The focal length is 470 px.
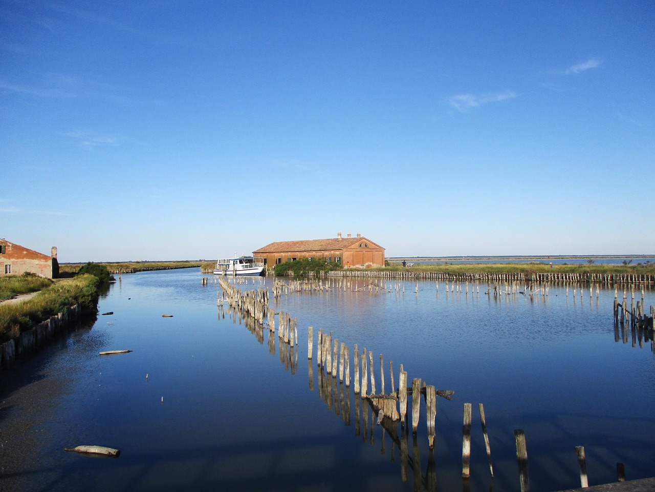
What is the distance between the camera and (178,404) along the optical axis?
472 inches

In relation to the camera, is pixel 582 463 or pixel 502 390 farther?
pixel 502 390

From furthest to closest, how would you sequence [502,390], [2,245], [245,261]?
[245,261]
[2,245]
[502,390]

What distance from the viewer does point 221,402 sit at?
1216cm

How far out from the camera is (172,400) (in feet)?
40.5

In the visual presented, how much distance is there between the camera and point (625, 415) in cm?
1074

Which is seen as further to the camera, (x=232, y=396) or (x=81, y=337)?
(x=81, y=337)

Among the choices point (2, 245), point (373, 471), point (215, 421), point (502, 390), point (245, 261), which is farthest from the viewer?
point (245, 261)

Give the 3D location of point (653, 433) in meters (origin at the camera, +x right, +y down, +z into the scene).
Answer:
(6.74, 3.87, 9.68)

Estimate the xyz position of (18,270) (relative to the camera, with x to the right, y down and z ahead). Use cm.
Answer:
(-2995, 241, 4534)

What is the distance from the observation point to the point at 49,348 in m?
18.5

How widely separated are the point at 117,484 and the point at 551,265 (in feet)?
200

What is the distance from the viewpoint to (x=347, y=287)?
1930 inches

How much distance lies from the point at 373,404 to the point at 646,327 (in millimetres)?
16092

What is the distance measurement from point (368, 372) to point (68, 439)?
26.9 ft

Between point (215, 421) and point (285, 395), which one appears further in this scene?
point (285, 395)

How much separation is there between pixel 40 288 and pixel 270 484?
33.9 meters

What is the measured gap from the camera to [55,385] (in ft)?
43.8

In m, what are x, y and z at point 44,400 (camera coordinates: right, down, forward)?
(-7.23, 3.94, 11.94)

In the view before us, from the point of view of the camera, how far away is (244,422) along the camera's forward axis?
34.7 ft

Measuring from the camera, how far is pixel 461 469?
328 inches

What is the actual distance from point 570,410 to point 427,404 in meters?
4.85

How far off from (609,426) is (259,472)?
24.7 feet
